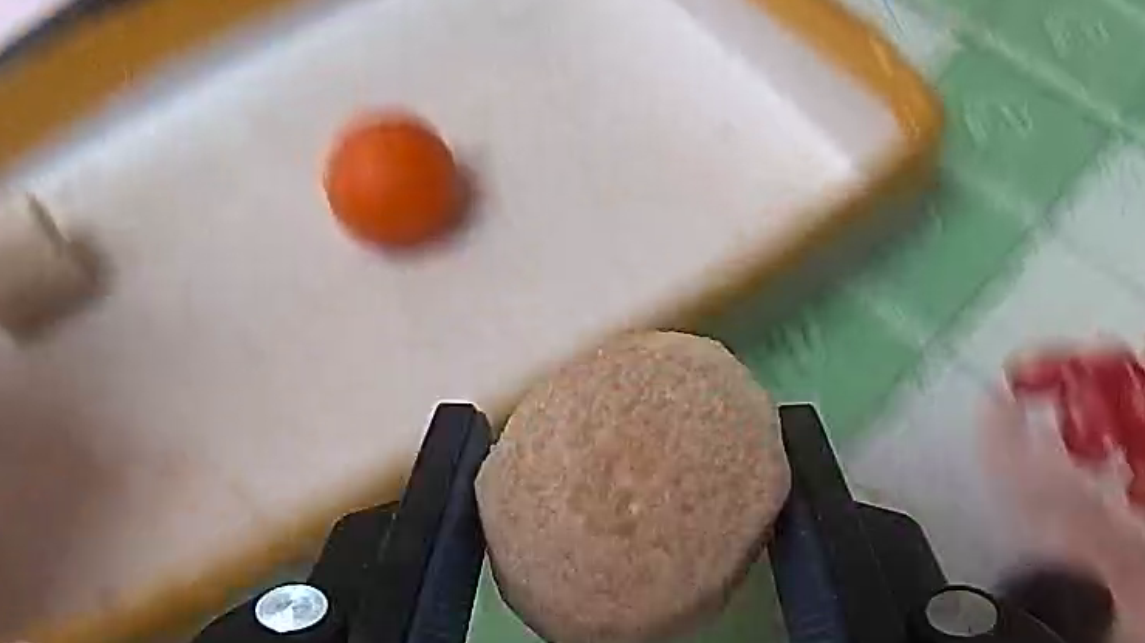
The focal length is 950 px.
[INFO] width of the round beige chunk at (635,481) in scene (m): 0.037
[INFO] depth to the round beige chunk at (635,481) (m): 0.101
